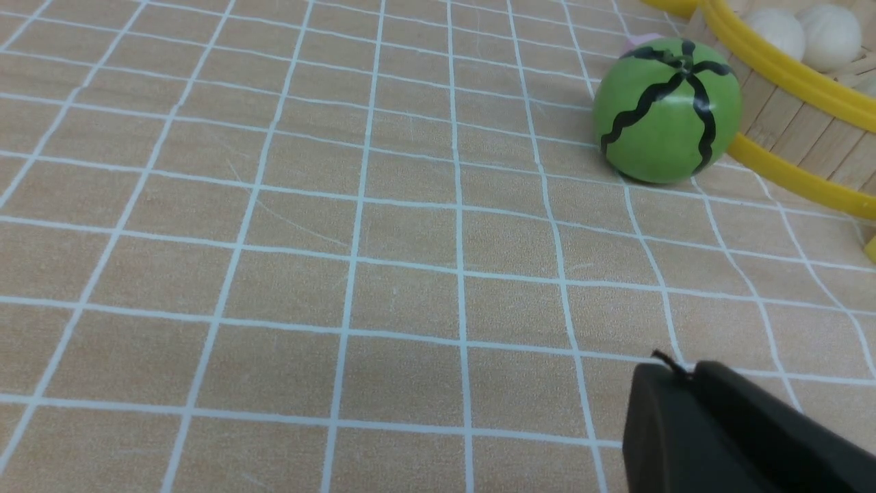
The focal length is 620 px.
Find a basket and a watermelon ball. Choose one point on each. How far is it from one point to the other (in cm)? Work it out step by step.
Basket: pixel (804, 142), depth ≈ 36.1 cm
Watermelon ball: pixel (667, 101), depth ≈ 30.2 cm
Difference across the image ≈ 10.2 cm
Depth difference = 36.1 - 30.2 = 5.9 cm
Distance = √(difference across the image² + depth difference²) = √(10.2² + 5.9²) = 11.8 cm
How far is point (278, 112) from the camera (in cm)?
33.0
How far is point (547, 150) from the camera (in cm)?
35.5
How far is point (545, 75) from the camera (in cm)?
41.7
